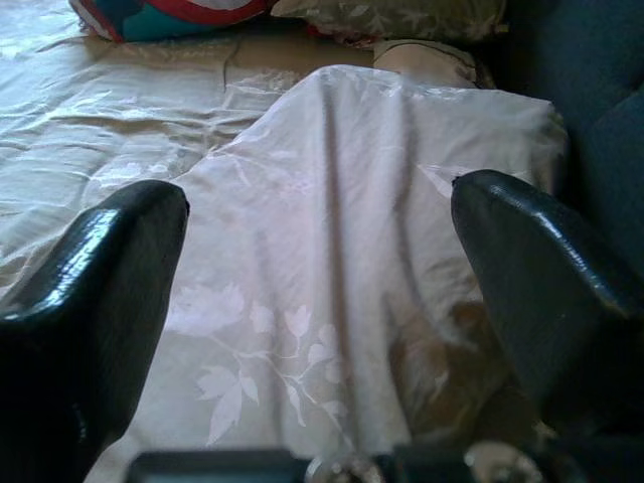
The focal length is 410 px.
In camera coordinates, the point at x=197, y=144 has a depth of 61 centimeters.
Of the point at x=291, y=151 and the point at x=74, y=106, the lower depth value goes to the point at x=291, y=151.
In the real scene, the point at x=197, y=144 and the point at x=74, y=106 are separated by 25 centimeters, point to point.
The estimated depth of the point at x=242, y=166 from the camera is 42 centimeters.
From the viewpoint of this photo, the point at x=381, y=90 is 49 centimeters away.
